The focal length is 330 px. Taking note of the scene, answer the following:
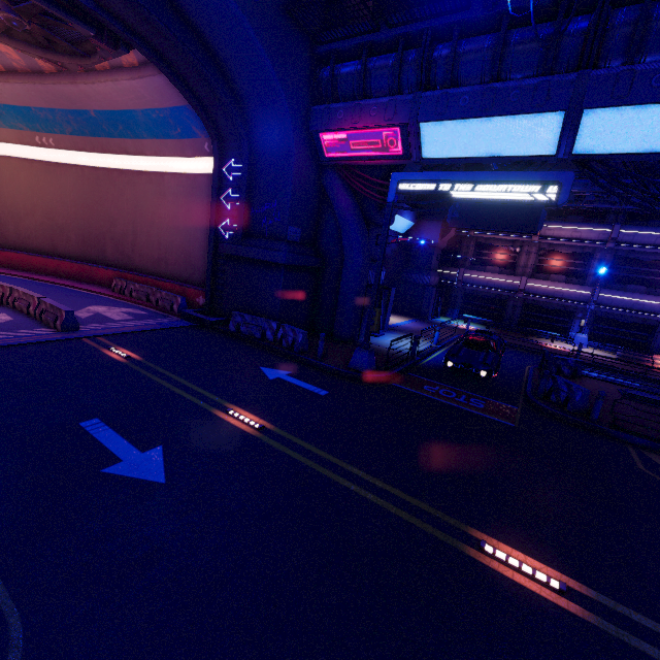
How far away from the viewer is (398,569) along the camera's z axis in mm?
4871

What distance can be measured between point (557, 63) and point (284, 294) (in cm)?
1244

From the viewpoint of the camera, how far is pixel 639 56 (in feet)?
30.2

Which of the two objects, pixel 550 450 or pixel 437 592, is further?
pixel 550 450

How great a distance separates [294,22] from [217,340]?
42.8 ft

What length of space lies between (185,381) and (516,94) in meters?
13.7

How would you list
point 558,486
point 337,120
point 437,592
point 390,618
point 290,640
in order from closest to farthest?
point 290,640 < point 390,618 < point 437,592 < point 558,486 < point 337,120

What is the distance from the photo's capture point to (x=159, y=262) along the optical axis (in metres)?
21.0

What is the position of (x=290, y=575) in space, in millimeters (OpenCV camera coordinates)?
(-546, 3380, 4535)

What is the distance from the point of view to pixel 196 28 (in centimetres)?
1213

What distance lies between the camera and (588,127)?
10000mm

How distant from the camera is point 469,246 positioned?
3050 centimetres

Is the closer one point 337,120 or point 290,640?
point 290,640

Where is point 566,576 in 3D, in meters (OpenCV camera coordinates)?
(3.71, 3.87, 5.17)

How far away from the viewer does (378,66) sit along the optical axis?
12852mm

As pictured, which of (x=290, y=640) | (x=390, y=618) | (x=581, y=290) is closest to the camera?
(x=290, y=640)

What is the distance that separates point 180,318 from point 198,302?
6.37ft

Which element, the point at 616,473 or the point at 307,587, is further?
the point at 616,473

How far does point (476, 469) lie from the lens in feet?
25.2

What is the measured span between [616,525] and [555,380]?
714cm

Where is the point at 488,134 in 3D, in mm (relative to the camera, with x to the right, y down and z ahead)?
(5494, -6782, 11453)

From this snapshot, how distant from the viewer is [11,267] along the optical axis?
2362 centimetres

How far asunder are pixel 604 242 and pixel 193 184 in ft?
96.5
